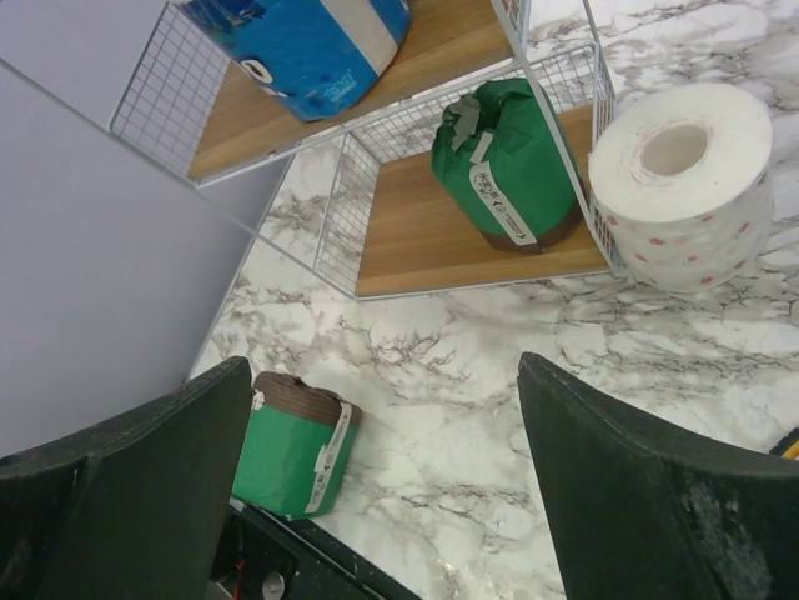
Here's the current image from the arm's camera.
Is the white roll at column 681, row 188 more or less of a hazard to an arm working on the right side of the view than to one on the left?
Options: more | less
more
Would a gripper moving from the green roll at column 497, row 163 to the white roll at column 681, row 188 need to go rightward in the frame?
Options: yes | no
yes
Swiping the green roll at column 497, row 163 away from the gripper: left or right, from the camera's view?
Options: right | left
right
